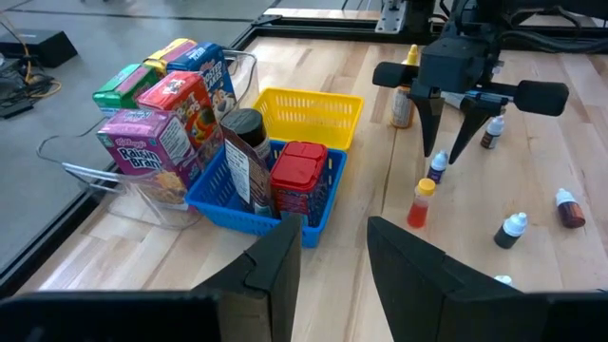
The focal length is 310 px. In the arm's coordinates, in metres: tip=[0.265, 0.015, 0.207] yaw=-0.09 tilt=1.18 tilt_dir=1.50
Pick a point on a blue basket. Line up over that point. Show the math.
Blue basket: pixel (212, 196)
Spot straight below the gripper: below the picture
Offset right in the picture ≈ -0.125 m
Offset up in the picture ≈ 0.175 m
Picture right, in the arm's axes = (cos(yaw), sin(yaw)) = (cos(-0.09), sin(-0.09)) = (0.996, -0.090)
Picture up, in the arm's axes = (-sin(yaw), cos(yaw)) = (0.090, 0.996)
Move = offset right * picture right + offset up * picture up = -0.125 * (0.996, -0.090) + 0.175 * (0.090, 0.996) = (-0.109, 0.186) m
New position = tip + move = (0.265, 0.015) + (-0.109, 0.186) = (0.156, 0.201) m
Length of the move = sqrt((-0.109)^2 + 0.186^2) = 0.216 m
Lined up already (within 0.02 m)? 0.216 >= 0.02, so no
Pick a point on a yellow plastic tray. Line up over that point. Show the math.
Yellow plastic tray: pixel (313, 117)
Spot straight below the gripper: below the picture
Offset right in the picture ≈ -0.006 m
Offset up in the picture ≈ 0.334 m
Picture right, in the arm's axes = (cos(yaw), sin(yaw)) = (cos(-0.09), sin(-0.09)) = (0.996, -0.090)
Picture up, in the arm's axes = (-sin(yaw), cos(yaw)) = (0.090, 0.996)
Move = offset right * picture right + offset up * picture up = -0.006 * (0.996, -0.090) + 0.334 * (0.090, 0.996) = (0.024, 0.333) m
New position = tip + move = (0.265, 0.015) + (0.024, 0.333) = (0.289, 0.348) m
Length of the move = sqrt(0.024^2 + 0.333^2) = 0.334 m
Lined up already (within 0.02 m)? 0.334 >= 0.02, so no
